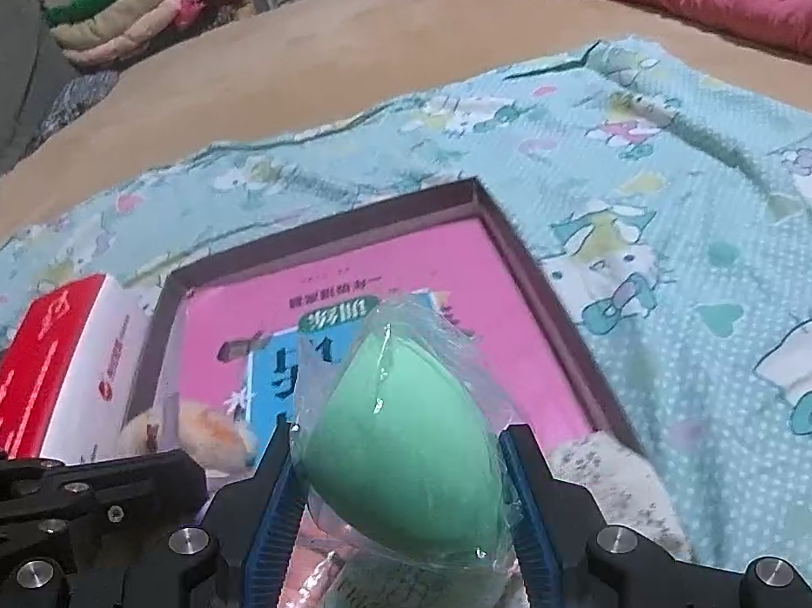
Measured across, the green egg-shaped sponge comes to 41 millimetres.
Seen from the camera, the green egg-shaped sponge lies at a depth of 99 millimetres.
